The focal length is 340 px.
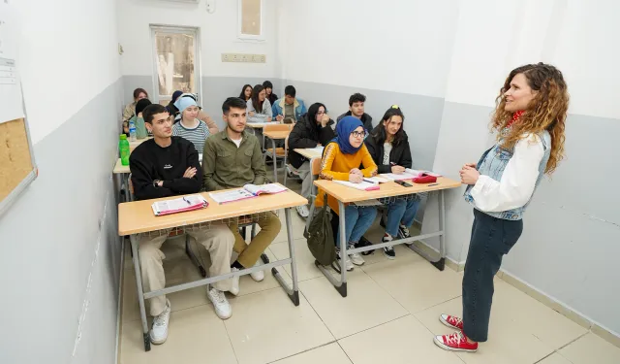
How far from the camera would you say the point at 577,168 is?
2.33 m

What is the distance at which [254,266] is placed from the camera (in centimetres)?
247

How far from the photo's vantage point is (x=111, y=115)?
338 cm

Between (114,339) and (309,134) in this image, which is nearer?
(114,339)

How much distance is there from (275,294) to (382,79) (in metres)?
2.78

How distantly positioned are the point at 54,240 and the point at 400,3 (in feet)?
12.6

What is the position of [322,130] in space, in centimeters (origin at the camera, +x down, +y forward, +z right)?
(-64, 424, 15)

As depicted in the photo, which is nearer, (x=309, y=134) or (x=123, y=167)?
(x=123, y=167)

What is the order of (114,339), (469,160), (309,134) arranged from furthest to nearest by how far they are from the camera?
(309,134), (469,160), (114,339)

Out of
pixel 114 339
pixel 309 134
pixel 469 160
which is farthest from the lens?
pixel 309 134

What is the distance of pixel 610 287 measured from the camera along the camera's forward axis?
2.23m

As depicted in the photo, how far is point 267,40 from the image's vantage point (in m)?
6.71

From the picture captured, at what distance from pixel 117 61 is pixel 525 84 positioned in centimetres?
497

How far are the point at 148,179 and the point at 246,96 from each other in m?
4.30

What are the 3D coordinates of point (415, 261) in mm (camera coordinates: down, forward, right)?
(721, 3100, 954)

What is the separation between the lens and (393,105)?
3.58 m

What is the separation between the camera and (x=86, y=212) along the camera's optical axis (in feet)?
4.76

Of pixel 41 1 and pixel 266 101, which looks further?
pixel 266 101

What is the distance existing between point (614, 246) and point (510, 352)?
97cm

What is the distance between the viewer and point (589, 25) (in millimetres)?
2236

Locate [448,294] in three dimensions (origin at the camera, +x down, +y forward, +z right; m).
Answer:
(0.87, 2.64, 1.07)

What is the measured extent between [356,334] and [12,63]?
2.12m

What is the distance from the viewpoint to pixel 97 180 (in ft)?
6.25
